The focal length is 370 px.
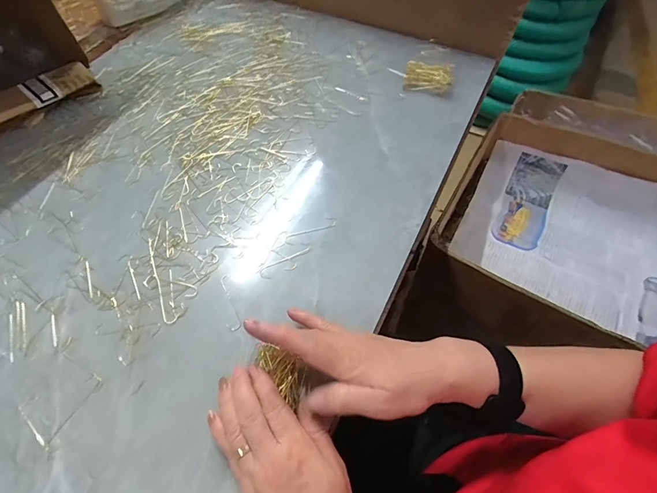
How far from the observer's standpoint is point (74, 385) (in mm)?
340

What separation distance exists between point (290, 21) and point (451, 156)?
1.419 ft

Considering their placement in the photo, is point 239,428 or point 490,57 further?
point 490,57

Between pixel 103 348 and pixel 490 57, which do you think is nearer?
pixel 103 348

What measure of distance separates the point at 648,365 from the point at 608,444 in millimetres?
106

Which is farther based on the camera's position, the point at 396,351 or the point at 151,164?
the point at 151,164

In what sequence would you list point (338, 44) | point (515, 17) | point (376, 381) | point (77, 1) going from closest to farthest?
point (376, 381) < point (515, 17) < point (338, 44) < point (77, 1)

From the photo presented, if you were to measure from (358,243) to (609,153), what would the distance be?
1.628 ft

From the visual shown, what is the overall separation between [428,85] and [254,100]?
0.27 meters

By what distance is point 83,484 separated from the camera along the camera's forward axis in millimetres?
300

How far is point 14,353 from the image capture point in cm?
35.8

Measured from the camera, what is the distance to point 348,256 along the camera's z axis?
1.356 ft

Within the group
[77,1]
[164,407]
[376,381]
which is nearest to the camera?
[376,381]

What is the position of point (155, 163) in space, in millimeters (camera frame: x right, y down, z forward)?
(-233, -112, 493)

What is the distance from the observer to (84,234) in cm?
43.2

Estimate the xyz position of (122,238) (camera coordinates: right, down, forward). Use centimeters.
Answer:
(-24.1, -1.0, 42.7)

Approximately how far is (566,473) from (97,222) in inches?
19.90

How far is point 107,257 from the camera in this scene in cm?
41.4

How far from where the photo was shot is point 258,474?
0.878ft

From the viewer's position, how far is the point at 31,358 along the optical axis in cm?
35.5

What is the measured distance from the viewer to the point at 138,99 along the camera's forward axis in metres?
0.57

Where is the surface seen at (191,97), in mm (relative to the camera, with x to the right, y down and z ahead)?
(-212, -230, 568)

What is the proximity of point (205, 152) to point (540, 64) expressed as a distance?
6.024 feet
